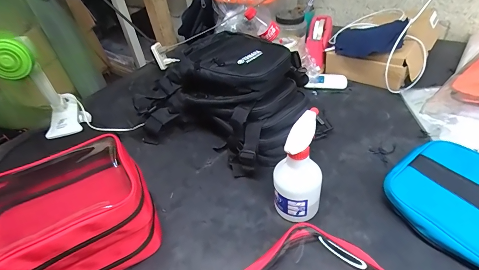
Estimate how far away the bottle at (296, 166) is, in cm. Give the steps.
Endpoints: (306, 110), (306, 221)
Physical size: about 18.0 cm
Size in pixels = 221 - 110 = 111 px
Focal length: about 280 px
Depth = focal length * physical size / size in pixels = 280 * 18.0 / 111 = 45.4 cm
